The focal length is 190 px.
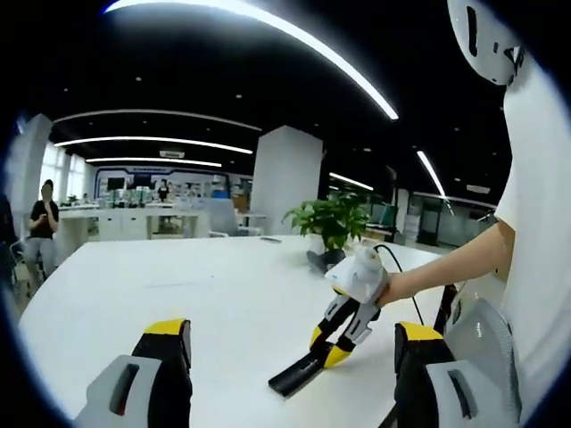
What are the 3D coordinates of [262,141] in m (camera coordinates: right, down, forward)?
(-0.648, -1.773, 3.427)

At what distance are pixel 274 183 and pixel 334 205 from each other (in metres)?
2.433

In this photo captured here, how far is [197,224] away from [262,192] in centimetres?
134.6

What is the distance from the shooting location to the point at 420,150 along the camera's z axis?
2.929m

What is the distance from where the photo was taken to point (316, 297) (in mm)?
501

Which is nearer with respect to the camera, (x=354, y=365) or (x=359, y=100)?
(x=354, y=365)

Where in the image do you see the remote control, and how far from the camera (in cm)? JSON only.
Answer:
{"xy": [297, 374], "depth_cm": 21.9}

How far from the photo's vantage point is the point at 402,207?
422.8cm

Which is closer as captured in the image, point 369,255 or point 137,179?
point 369,255

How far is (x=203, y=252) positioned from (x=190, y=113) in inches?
122.78

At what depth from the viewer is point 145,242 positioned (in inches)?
30.12

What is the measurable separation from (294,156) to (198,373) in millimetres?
3260

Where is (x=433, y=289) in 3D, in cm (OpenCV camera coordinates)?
(52.9, 22.6, 55.7)

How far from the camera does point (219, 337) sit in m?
0.288

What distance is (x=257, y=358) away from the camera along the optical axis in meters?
0.253

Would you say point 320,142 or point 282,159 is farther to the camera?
point 320,142

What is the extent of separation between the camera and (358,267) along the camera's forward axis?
0.250 meters

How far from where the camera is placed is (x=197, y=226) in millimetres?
2445
